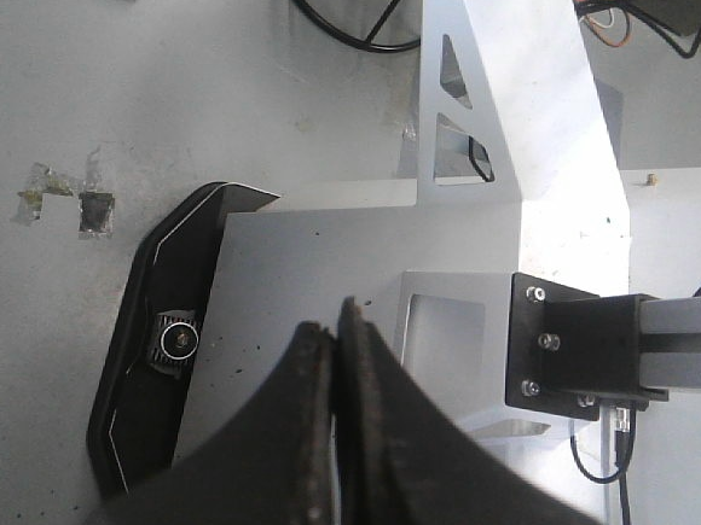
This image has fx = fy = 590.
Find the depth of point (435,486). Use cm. Roughly 6.5 cm.
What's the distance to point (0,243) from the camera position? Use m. It's roughly 0.861 m from the lens.
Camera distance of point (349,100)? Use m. 1.212 m from the camera.
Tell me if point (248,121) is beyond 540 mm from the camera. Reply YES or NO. YES
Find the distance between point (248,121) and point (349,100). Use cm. Somewhere around 23.7 cm.
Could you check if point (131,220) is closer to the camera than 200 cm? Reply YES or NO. YES
